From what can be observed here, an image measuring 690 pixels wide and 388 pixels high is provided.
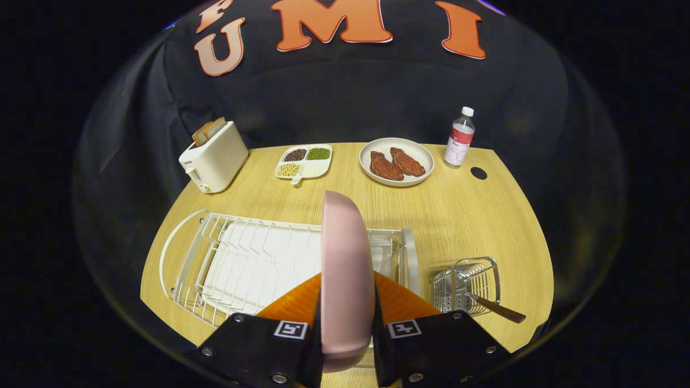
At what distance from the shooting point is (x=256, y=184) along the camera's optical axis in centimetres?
48.7

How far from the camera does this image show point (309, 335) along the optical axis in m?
0.06

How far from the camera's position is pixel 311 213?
15.68 inches

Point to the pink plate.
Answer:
(345, 271)

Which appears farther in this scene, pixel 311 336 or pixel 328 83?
pixel 328 83

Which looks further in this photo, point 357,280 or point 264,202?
point 264,202

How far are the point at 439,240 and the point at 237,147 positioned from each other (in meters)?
0.62

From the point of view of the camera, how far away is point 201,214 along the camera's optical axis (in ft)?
1.38

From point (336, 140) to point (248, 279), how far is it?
1.915 ft

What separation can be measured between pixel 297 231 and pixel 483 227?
1.255 ft

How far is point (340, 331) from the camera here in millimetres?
67

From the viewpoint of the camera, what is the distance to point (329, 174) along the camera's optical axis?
0.48 metres

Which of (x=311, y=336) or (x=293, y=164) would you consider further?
(x=293, y=164)

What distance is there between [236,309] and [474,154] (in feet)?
2.53

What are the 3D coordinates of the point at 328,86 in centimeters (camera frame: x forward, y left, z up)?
(50.6, 5.2, 38.9)

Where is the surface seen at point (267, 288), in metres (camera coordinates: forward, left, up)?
(0.275, 0.136, -0.190)

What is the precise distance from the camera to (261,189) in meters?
0.47

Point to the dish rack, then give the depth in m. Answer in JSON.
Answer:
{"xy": [248, 262], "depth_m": 0.313}

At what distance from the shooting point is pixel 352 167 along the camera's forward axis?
0.49 meters
